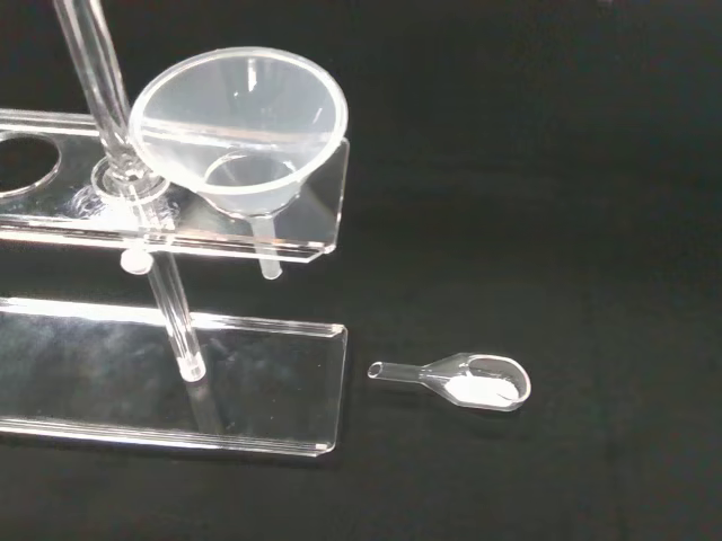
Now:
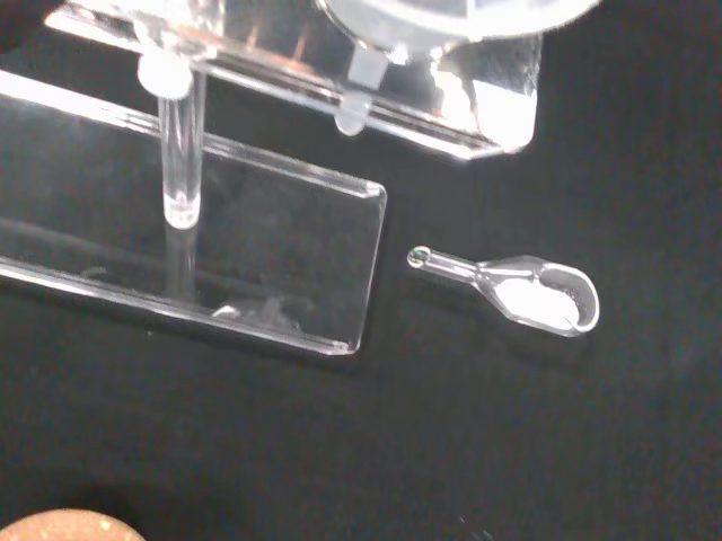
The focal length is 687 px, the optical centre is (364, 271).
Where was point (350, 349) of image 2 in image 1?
[328, 449]
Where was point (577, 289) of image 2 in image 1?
[504, 371]
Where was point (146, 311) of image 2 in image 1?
[170, 447]
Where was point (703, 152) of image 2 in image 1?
[607, 253]
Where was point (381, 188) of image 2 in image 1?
[343, 327]
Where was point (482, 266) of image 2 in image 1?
[427, 368]
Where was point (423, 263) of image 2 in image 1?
[378, 373]
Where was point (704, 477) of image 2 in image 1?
[658, 511]
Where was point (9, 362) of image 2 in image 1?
[76, 497]
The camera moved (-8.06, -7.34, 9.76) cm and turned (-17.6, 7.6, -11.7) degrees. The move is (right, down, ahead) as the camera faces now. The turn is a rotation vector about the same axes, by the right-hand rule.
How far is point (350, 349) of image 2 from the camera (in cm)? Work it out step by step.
Same point in image 1: (328, 449)
Lens distortion: small
With the camera's turn undone = (328, 449) rotated by (17.6, -7.6, 11.7) degrees = (224, 216)
Disparity in y = 216 - 349 = -133 px
Pixels from centre = 216 - 271 = -55 px
Depth = (focal length * move down - pixels from centre * move ahead) / disparity = (687 * (-7.34) - (-55) * 9.76) / (-133) = (-5042.58 - (-536.8)) / (-133) = -4505.78 / (-133) = 33.9 cm
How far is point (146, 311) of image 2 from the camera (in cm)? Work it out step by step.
Same point in image 1: (170, 447)
Lens distortion: small
With the camera's turn undone = (170, 447) rotated by (17.6, -7.6, 11.7) degrees = (61, 183)
Disparity in y = 183 - 311 = -128 px
Pixels from centre = 183 - 271 = -88 px
Depth = (focal length * move down - pixels from centre * move ahead) / disparity = (687 * (-7.34) - (-88) * 9.76) / (-128) = (-5042.58 - (-858.88)) / (-128) = -4183.7 / (-128) = 32.7 cm
